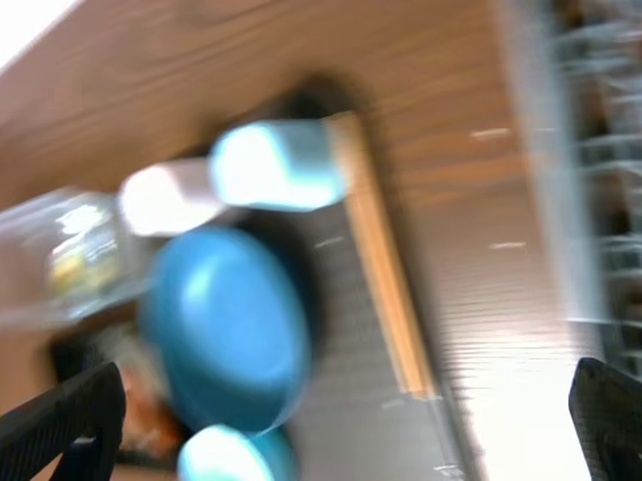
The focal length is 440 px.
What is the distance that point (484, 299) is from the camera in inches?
12.65

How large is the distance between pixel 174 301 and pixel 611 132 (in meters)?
0.43

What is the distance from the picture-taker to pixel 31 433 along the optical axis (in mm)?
70

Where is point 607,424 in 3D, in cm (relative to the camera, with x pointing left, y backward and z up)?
(-5.3, -7.6, -3.4)

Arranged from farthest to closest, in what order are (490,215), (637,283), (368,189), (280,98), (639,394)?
(280,98)
(368,189)
(490,215)
(637,283)
(639,394)

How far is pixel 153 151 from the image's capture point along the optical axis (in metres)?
0.52

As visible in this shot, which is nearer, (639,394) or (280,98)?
(639,394)

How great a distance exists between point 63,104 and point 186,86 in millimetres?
250

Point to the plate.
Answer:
[228, 333]

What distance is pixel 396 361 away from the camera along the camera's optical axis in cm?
36.8

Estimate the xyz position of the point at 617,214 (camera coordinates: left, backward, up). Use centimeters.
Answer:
(-18.6, -25.8, 1.6)

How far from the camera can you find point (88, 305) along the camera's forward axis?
574 millimetres

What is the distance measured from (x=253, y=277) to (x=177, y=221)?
92 millimetres

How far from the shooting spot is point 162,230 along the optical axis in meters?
0.41

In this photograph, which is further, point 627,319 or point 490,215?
point 490,215

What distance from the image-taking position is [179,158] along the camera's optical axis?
1.628 ft

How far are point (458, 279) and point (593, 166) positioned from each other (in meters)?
0.12

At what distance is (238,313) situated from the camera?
46.1 cm
